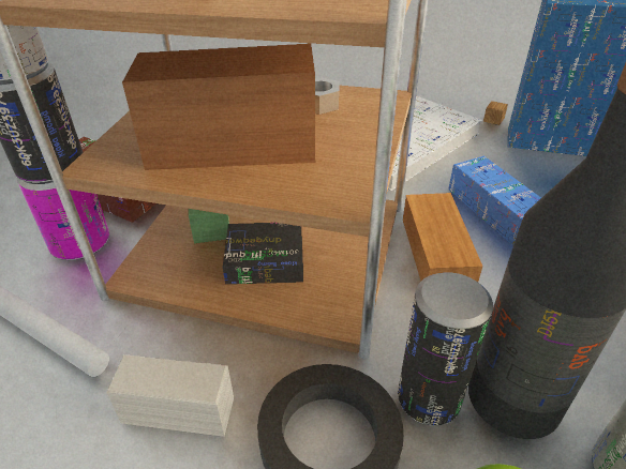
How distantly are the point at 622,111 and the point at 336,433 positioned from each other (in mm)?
311

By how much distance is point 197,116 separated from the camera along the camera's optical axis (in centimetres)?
42.4

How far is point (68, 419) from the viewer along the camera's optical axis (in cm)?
44.3

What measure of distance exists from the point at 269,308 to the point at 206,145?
18.0 centimetres

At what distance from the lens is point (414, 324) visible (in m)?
0.386

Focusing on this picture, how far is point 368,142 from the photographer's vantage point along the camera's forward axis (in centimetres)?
48.4

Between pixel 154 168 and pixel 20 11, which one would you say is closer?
pixel 20 11

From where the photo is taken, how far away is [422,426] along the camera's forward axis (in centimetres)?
44.2

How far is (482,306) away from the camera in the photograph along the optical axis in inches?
14.42

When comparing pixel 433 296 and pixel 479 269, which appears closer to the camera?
pixel 433 296

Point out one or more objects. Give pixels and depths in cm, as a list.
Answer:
- bottle [579, 257]: 31.6 cm
- box [263, 254]: 54.6 cm

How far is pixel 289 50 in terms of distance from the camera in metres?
0.441

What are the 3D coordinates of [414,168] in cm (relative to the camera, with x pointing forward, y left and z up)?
(71.8, -13.7, 8.9)

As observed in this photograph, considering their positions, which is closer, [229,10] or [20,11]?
[229,10]

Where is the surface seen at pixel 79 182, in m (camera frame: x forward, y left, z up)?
(0.447, 0.207, 0.046)

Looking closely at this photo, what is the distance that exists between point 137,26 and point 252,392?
0.315 metres

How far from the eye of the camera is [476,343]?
37.4 cm

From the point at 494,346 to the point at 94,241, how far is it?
0.446 meters
